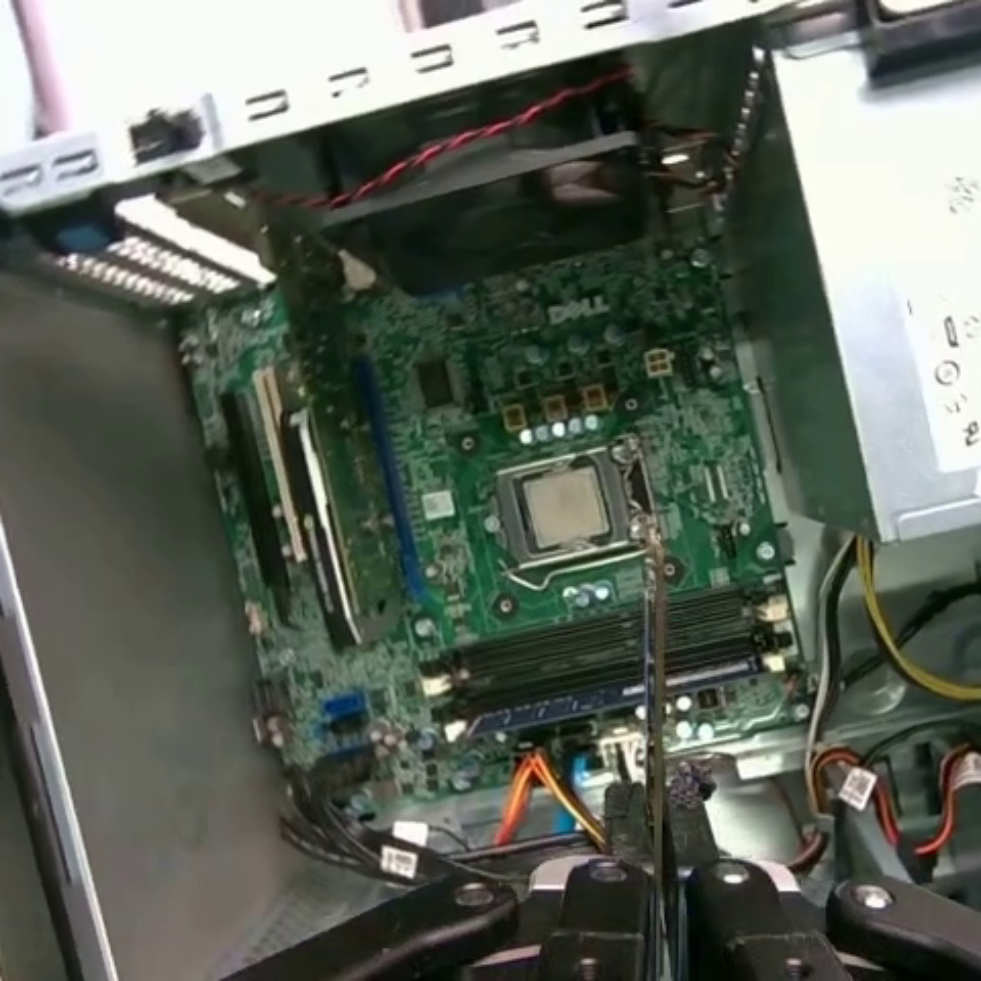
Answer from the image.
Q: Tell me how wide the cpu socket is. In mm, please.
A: ~46 mm
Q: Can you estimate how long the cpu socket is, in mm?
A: ~66 mm
